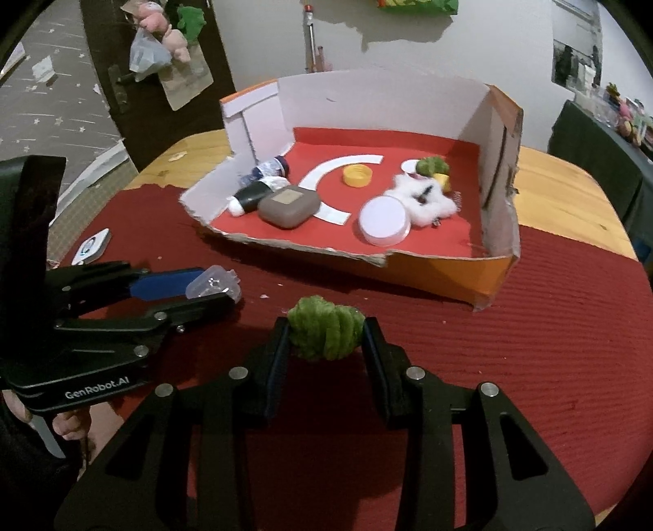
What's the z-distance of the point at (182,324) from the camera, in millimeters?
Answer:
112 mm
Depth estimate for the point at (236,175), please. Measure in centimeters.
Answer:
27.0 cm
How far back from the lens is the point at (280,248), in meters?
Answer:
0.151 m
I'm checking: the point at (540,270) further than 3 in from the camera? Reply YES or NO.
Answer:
YES
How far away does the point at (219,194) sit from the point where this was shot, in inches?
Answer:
10.0 in
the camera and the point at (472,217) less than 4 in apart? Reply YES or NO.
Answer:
NO
